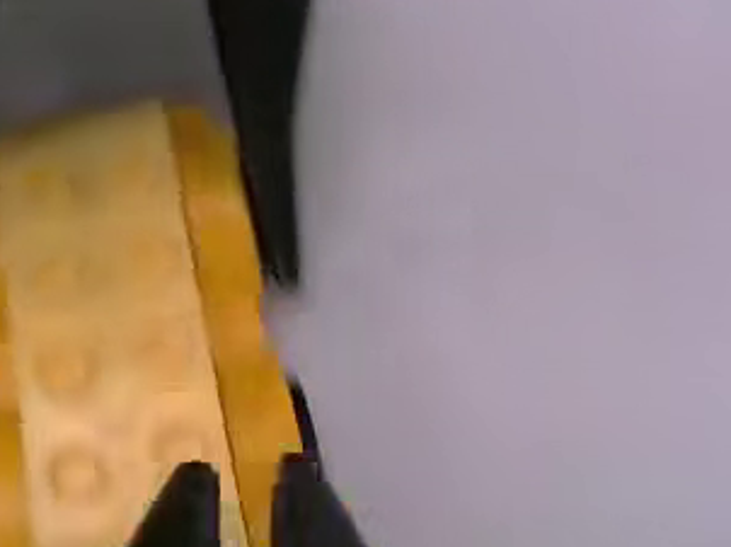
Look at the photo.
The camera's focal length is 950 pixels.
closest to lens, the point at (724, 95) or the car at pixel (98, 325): The car at pixel (98, 325).
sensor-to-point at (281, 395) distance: 15.6 cm.
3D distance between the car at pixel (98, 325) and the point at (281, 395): 3.2 cm.
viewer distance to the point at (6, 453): 15.2 cm.
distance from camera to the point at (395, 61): 21.8 cm.
